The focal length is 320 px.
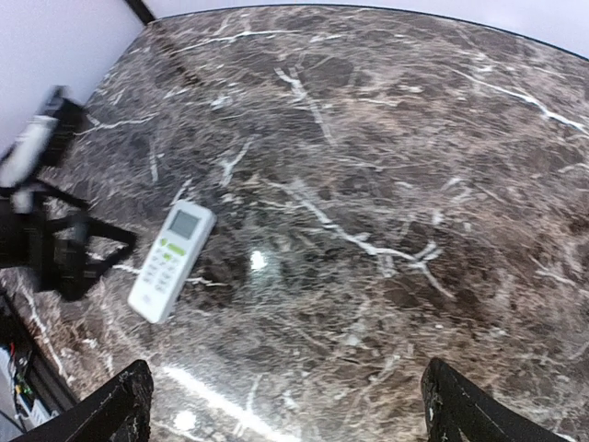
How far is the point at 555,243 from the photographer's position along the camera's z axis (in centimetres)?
22.7

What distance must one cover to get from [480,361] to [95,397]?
276 millimetres

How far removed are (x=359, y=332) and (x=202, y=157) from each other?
0.278 metres

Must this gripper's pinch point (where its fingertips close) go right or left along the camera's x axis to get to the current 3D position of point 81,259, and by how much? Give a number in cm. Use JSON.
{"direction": "left", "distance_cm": 14.7}

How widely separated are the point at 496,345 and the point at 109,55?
904mm

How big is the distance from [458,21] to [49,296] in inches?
29.91

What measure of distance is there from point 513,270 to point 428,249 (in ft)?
0.286

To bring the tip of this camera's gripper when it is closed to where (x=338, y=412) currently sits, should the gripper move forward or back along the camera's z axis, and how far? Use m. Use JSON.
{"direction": "forward", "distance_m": 0.145}

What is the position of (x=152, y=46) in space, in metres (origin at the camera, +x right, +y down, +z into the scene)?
(-0.288, -0.378, 0.566)

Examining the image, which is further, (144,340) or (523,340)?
(144,340)

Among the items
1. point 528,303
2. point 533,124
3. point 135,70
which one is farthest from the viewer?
point 135,70

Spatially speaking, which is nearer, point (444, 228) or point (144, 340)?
point (444, 228)

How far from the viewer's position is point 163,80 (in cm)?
49.1

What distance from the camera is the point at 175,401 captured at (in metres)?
0.282

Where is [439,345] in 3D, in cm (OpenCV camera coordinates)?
(13.2, 10.6, 23.4)

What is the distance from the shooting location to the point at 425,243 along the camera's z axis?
27.0 cm

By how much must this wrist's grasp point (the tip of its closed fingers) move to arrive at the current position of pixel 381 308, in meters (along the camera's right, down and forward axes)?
(0.084, 0.024, 0.169)

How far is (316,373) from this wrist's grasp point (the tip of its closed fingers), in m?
0.185

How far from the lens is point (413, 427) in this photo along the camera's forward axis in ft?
0.702

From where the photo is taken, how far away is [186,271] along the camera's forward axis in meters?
0.325

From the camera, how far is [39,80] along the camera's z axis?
19.20 inches

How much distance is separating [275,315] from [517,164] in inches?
11.54

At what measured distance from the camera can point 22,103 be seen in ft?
1.545

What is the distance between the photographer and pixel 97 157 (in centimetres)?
47.2

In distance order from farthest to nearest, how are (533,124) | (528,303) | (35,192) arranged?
(533,124) > (528,303) > (35,192)

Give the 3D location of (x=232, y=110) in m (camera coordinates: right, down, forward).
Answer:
(-0.072, -0.149, 0.403)
